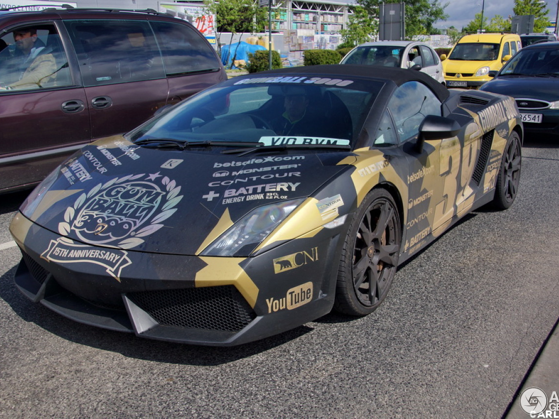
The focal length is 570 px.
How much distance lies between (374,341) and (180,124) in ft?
6.44

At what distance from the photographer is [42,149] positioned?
17.4ft

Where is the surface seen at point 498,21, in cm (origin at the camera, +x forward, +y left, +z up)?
(6789, -2610, 2239)

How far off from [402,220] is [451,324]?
0.68 meters

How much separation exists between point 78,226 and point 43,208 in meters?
0.43

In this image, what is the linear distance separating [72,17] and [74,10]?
0.14m

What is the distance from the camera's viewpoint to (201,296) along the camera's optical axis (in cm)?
255

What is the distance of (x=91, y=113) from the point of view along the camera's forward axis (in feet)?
18.4

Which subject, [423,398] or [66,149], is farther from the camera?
[66,149]

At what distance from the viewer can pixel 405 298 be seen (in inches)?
138

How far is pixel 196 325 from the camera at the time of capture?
2.60 meters

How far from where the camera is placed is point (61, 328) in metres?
3.07

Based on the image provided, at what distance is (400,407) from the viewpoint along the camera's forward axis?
243 cm

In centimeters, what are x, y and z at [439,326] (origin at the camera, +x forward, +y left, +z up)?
(315, -89, -65)

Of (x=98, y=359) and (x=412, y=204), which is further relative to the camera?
(x=412, y=204)

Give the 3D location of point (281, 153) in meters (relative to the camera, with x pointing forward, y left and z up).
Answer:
(3.22, -0.01, 0.32)

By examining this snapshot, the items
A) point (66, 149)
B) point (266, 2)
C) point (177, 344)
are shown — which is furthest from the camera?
point (266, 2)

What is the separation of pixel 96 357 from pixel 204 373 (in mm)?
558

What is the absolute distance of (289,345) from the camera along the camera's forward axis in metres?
2.92

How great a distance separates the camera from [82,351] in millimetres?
2847

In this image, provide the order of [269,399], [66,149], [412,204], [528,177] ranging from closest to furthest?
[269,399]
[412,204]
[66,149]
[528,177]

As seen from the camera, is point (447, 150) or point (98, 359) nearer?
point (98, 359)

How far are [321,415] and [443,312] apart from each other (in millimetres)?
1268
